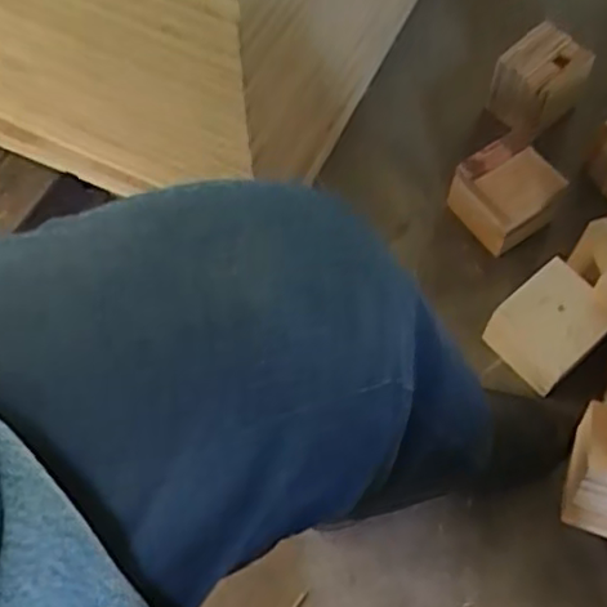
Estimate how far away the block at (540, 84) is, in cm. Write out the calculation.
Edges: (569, 34), (502, 122)
Actual span: about 15.1 cm
Span in pixels = sqrt((569 - 502)^2 + (122 - 34)^2) = 111 px
Focal length: about 780 px
Depth = focal length * actual span / span in pixels = 780 * 15.1 / 111 = 106.1 cm
